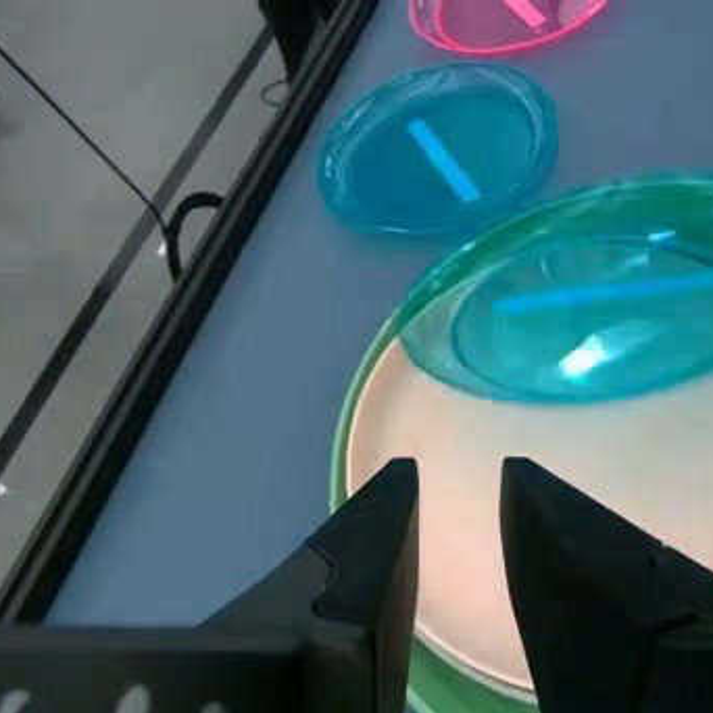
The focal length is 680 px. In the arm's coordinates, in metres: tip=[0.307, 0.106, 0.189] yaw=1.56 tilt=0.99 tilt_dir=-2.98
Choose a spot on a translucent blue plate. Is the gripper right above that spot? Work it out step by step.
Translucent blue plate: at (622, 313)
Going straight down, the gripper lands at: (553, 707)
Error right in the image: about 0.051 m
Error up in the image: about 0.144 m
Image right, in the arm's axes = (cos(yaw), sin(yaw)) = (cos(1.56), sin(1.56)) = (0.011, 1.000)
Image up, in the arm's axes = (-sin(yaw), cos(yaw)) = (-1.000, 0.011)
Move = error right * image right + error up * image up = 0.051 * (0.011, 1.000) + 0.144 * (-1.000, 0.011) = (-0.143, 0.053) m
New position = tip + move = (0.307, 0.106) + (-0.143, 0.053) = (0.164, 0.159) m
Distance to move = sqrt((-0.143)^2 + 0.053^2) = 0.153 m
Lined up (within 0.02 m)? 0.153 >= 0.02, so no
